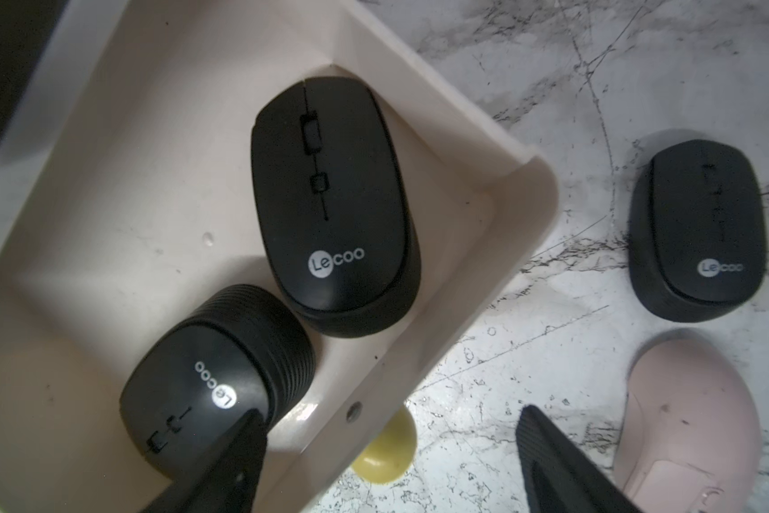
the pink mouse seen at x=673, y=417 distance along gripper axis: 5 centimeters
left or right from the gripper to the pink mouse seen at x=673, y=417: right
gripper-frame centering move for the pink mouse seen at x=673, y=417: right: 16 centimeters and down: 6 centimeters
